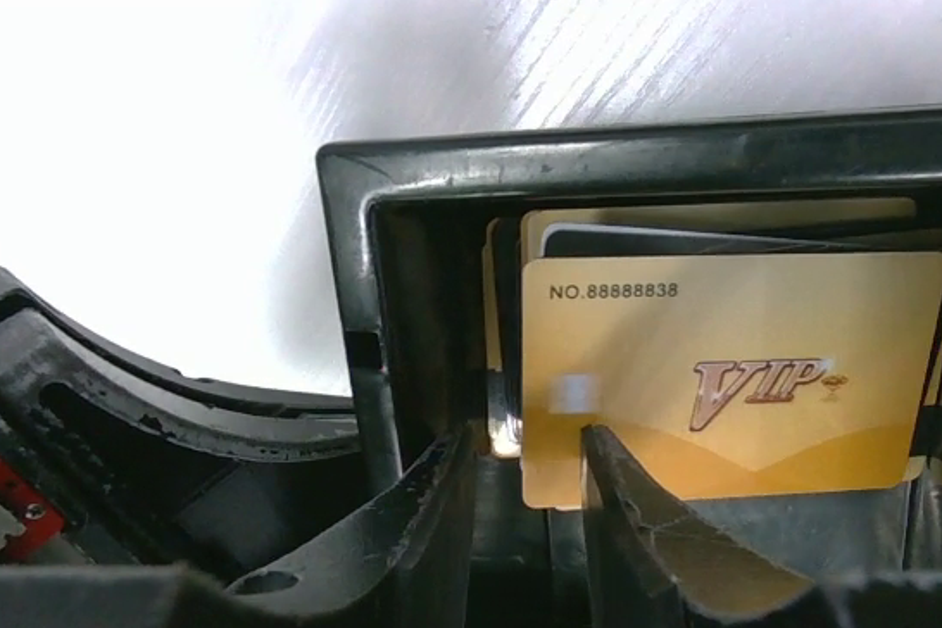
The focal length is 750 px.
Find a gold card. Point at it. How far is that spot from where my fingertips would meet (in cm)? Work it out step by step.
Where the fingertips would meet: pixel (524, 438), depth: about 15.0 cm
Gold card: pixel (742, 359), depth: about 13.7 cm
Forward = object depth - fingertip depth = 13.7 - 15.0 = -1.3 cm
Right of the fingertips: about 4.0 cm
Down from the fingertips: about -1.6 cm
Distance = sqrt(forward^2 + right^2 + down^2) = sqrt((-1.3)^2 + 4.0^2 + (-1.6)^2) = 4.5 cm
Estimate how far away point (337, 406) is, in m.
0.17
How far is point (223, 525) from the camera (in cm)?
13.6
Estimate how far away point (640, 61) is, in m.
0.17
